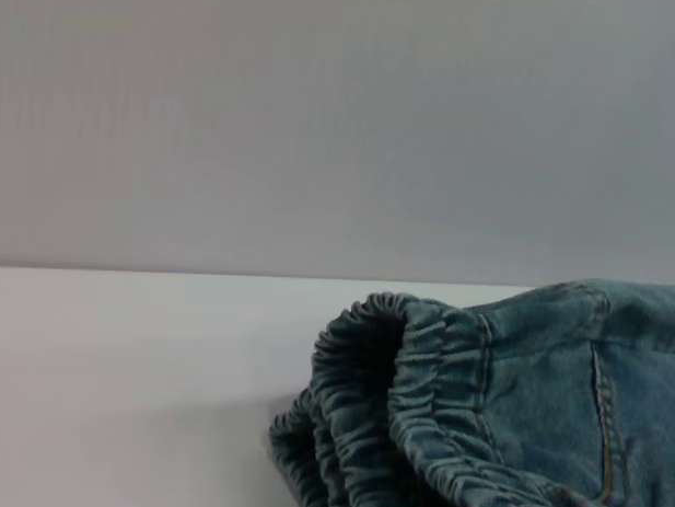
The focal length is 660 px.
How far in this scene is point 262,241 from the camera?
0.40 meters

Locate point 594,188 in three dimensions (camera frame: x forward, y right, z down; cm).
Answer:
(44.4, 17.0, -4.3)

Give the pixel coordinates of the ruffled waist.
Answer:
(408, 405)

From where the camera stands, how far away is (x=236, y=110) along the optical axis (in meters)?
0.33

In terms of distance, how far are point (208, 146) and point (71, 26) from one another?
0.275 ft

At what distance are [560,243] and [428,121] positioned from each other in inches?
6.48

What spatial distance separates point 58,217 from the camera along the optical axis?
34.4 cm

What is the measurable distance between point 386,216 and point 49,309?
7.74 inches

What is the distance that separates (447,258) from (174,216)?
18.7cm

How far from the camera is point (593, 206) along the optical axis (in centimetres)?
45.6

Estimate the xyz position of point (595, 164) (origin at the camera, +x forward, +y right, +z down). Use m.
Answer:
(0.428, 0.164, -0.056)

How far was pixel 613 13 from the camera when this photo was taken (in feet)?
1.16

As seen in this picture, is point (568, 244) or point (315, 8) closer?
point (315, 8)

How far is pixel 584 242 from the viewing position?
1.572ft

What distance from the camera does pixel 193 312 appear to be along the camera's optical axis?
38.4 centimetres

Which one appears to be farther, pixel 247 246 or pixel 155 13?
pixel 247 246

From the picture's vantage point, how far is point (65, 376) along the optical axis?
1.065 ft
